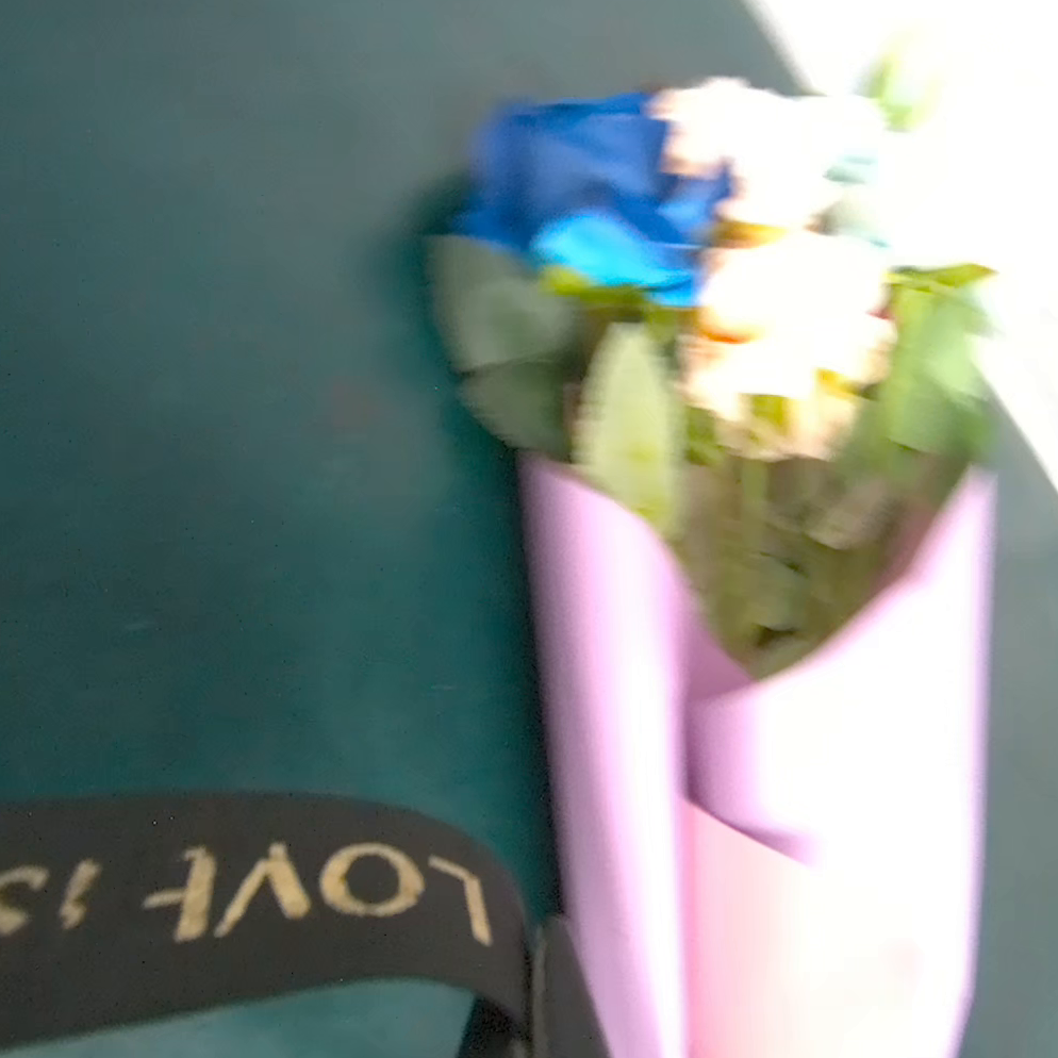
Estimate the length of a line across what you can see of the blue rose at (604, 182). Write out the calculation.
Physical span ≈ 6.6 cm
Endpoints: (477, 139), (712, 219)
Span in the image = sqrt((712 - 477)^2 + (219 - 139)^2) = 248 px
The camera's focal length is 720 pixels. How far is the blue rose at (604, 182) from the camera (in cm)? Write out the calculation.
Depth = focal length * physical span / span in the image = 720 * 6.6 / 248 = 19.2 cm
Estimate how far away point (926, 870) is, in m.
0.19
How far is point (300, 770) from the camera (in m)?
0.16
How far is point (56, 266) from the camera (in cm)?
14.1
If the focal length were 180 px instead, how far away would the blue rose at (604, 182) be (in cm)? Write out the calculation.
Depth = focal length * physical span / span in the image = 180 * 6.6 / 248 = 4.8 cm
